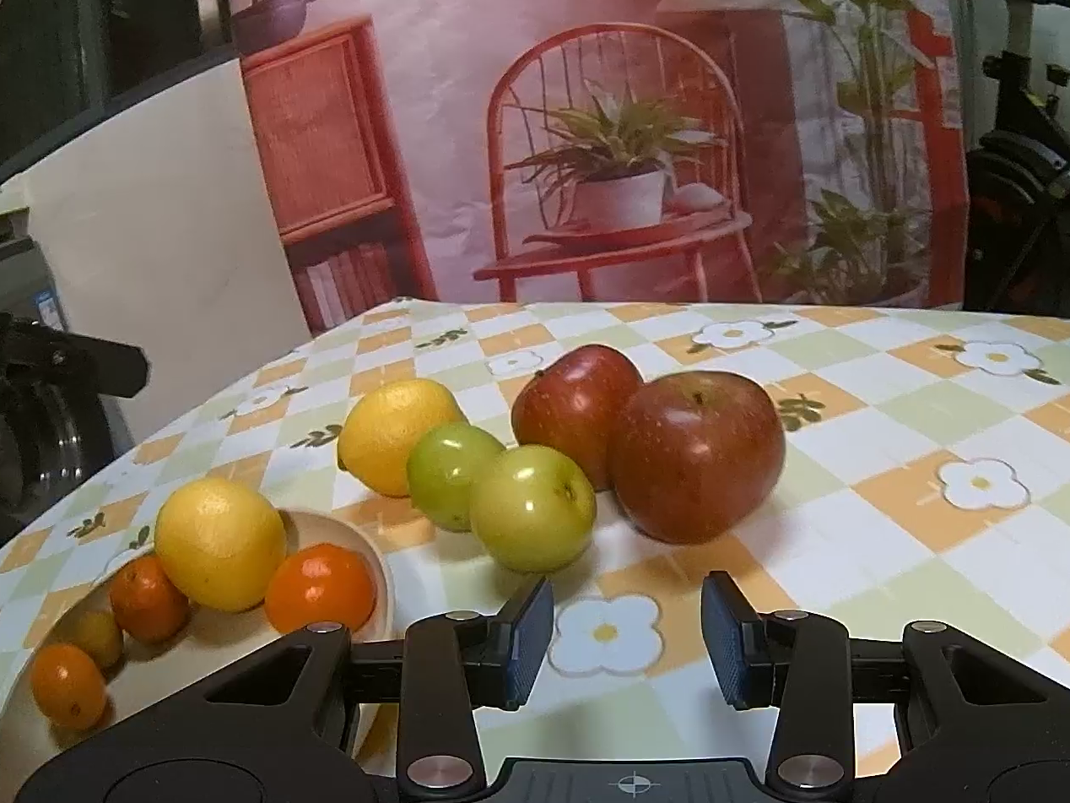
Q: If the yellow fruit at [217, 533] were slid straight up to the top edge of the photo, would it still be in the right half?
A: no
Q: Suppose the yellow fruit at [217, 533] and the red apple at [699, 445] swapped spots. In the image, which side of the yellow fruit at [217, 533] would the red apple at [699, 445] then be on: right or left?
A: left
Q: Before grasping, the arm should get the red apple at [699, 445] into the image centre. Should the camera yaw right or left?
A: right
